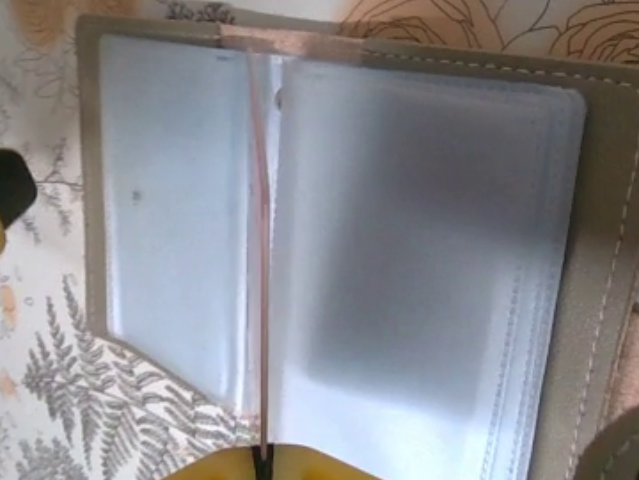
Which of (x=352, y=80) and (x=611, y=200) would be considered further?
(x=352, y=80)

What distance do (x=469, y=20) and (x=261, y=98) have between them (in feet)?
0.159

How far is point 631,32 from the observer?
0.116 metres

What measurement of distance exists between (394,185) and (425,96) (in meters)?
0.018

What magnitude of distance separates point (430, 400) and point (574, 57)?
0.070m

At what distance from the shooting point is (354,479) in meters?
0.081

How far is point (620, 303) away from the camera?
0.119 meters

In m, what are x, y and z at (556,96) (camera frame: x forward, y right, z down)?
(0.114, 0.038, -0.023)

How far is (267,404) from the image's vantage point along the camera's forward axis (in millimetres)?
172

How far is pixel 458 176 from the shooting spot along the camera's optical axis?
5.05 inches

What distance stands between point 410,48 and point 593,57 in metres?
0.033

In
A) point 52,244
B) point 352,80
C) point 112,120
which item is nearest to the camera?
point 352,80

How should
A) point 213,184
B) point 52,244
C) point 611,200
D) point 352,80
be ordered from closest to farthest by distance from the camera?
point 611,200 < point 352,80 < point 213,184 < point 52,244

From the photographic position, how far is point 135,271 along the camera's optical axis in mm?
202

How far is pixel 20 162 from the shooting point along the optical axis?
18.2cm

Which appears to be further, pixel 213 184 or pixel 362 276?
pixel 213 184

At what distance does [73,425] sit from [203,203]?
5.43 inches

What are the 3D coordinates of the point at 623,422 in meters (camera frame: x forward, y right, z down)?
(0.091, 0.038, 0.023)

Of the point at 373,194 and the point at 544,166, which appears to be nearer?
the point at 544,166

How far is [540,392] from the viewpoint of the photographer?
129mm

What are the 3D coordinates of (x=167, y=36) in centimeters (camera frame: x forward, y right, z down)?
(17.8, -4.0, -5.3)

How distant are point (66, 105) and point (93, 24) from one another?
1.68 inches

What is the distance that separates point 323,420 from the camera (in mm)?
163
